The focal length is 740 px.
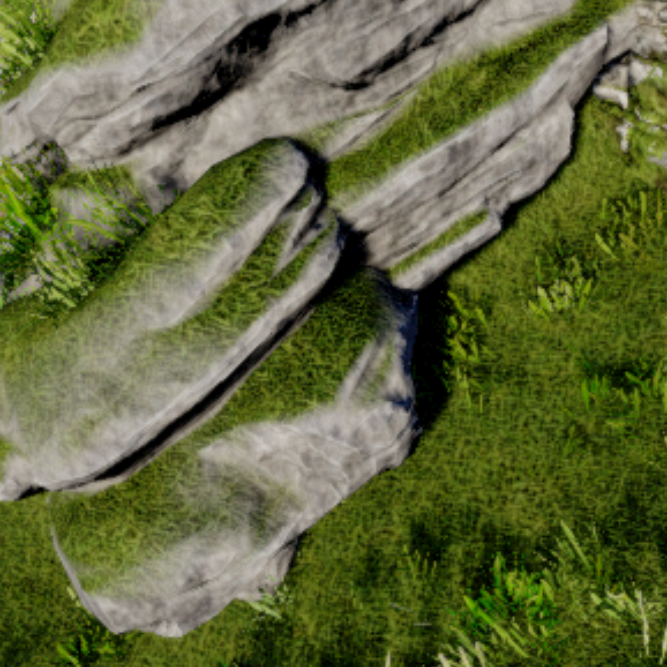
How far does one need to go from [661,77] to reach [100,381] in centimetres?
524

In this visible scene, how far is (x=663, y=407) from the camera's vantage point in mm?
6142

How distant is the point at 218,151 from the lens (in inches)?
248

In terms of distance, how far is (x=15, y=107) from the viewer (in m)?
6.53

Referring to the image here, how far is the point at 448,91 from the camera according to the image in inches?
255

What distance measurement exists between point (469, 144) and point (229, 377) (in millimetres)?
2705

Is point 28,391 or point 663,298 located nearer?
point 28,391

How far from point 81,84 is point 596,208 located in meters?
4.95

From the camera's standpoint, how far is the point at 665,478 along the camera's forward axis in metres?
5.76

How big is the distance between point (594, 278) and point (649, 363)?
1.11 meters

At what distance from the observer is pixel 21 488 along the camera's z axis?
5.69 metres

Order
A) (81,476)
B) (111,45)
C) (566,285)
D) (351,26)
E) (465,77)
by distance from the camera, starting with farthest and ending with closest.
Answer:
1. (566,285)
2. (465,77)
3. (351,26)
4. (111,45)
5. (81,476)

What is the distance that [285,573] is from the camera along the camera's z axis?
6.26 meters

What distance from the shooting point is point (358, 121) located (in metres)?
6.47

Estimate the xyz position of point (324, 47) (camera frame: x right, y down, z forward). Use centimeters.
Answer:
(-12, -224, 605)

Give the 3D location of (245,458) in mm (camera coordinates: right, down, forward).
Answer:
(-680, 940, 5414)

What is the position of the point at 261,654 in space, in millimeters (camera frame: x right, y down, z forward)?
(-616, 2674, 5938)

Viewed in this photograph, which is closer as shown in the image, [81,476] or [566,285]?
[81,476]

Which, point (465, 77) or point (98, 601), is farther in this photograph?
point (465, 77)

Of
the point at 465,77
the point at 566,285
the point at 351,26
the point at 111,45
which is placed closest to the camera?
the point at 111,45

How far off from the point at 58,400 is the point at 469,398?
3547 mm

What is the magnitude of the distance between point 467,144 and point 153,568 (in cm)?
408

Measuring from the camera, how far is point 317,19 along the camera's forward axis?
5805 mm
